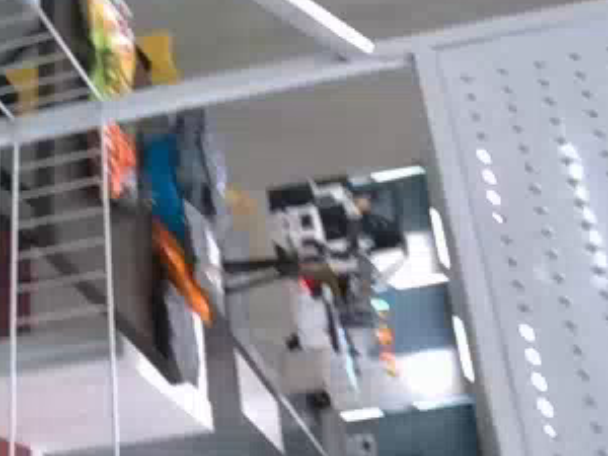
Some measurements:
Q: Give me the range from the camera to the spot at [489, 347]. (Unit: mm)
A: 508 mm
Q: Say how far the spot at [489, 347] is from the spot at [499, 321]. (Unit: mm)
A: 18 mm
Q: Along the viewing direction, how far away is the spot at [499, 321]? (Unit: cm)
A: 51.4 cm
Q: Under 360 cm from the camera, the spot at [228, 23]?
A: Yes
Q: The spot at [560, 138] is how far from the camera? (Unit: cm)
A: 55.7 cm
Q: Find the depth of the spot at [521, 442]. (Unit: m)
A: 0.482 m
